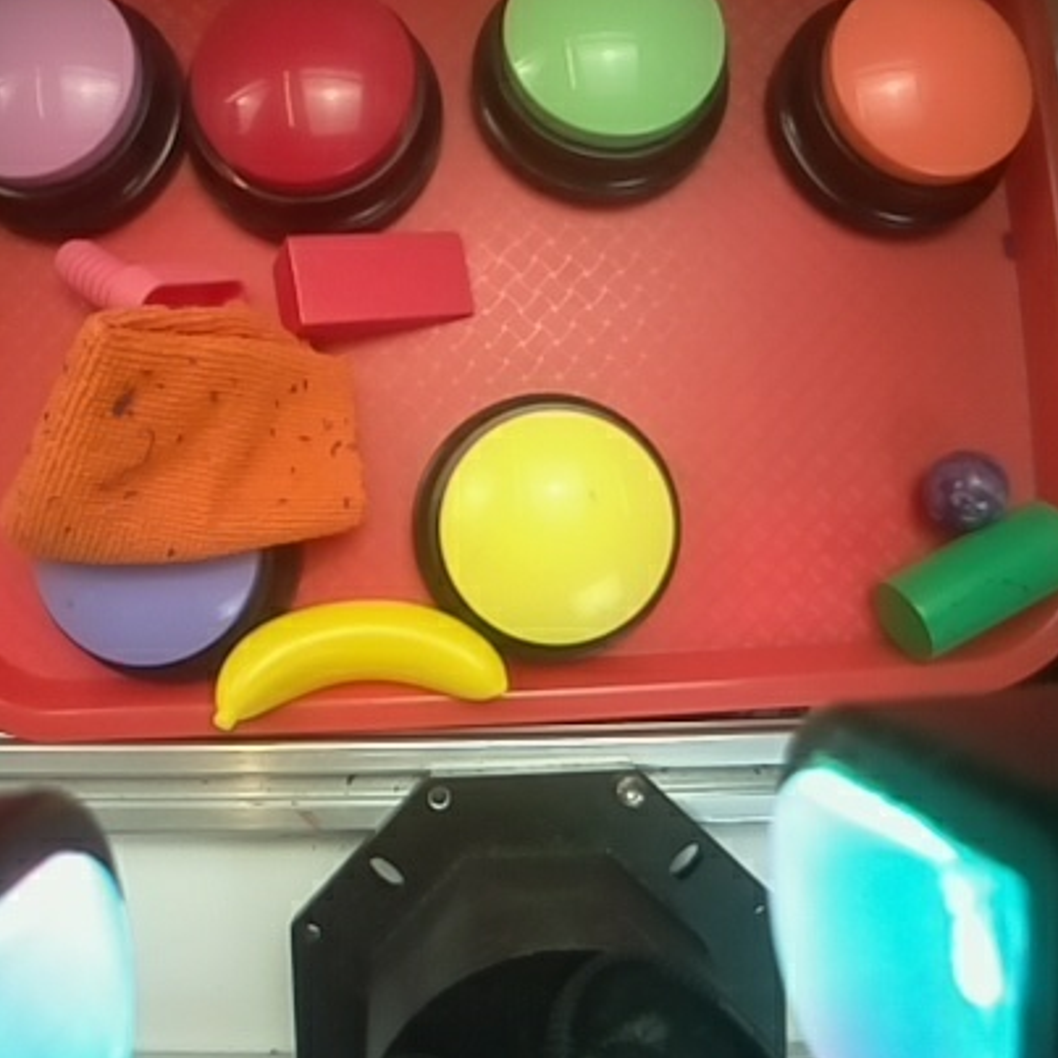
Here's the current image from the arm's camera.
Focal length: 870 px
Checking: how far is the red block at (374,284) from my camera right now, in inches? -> 12 in
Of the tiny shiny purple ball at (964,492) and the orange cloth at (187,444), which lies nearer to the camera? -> the orange cloth
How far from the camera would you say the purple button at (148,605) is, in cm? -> 28 cm
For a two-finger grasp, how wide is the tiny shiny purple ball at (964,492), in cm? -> 3 cm
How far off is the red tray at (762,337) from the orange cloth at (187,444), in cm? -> 20 cm
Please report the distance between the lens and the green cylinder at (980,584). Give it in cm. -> 27 cm
